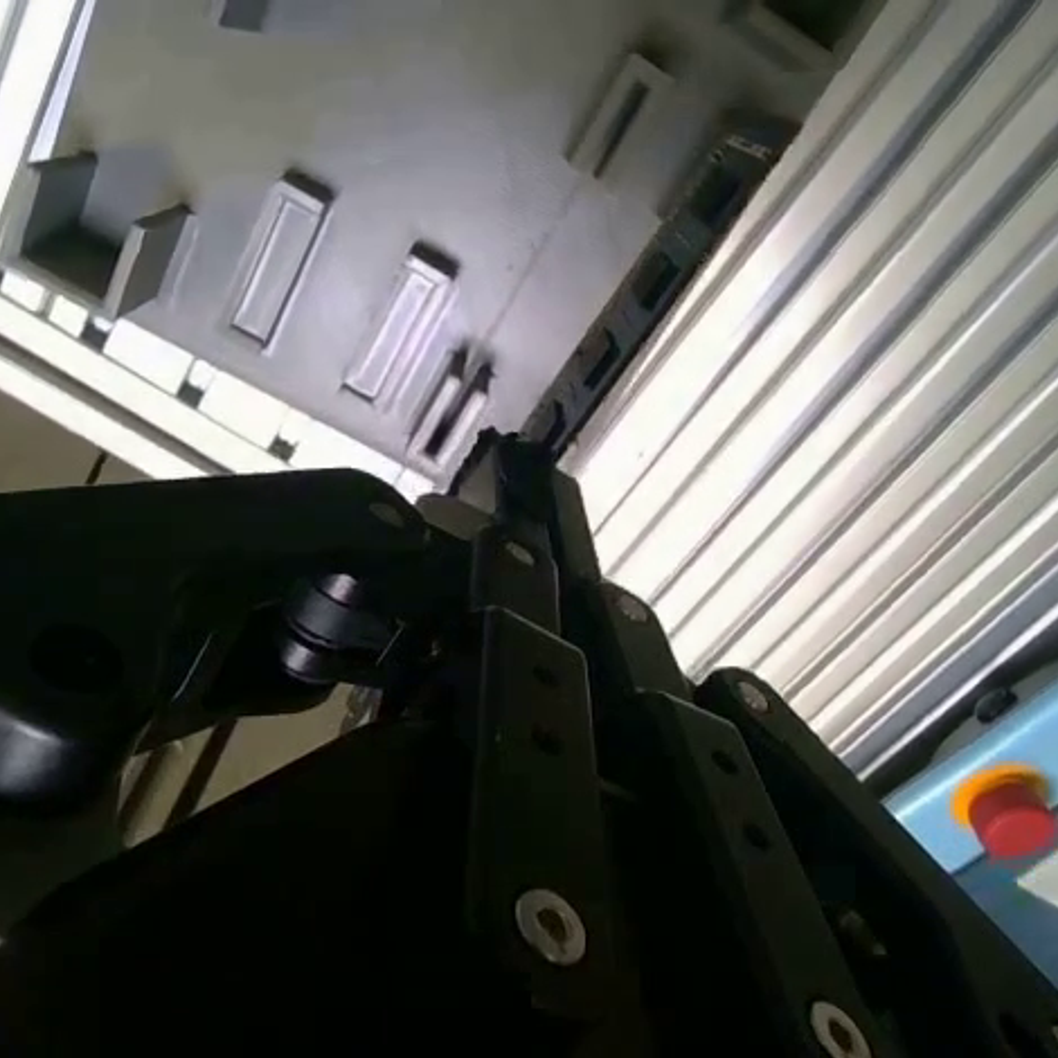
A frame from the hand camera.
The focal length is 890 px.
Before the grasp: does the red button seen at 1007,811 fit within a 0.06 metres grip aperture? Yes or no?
Yes

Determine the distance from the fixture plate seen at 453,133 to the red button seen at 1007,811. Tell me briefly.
Looks like 0.32 metres.

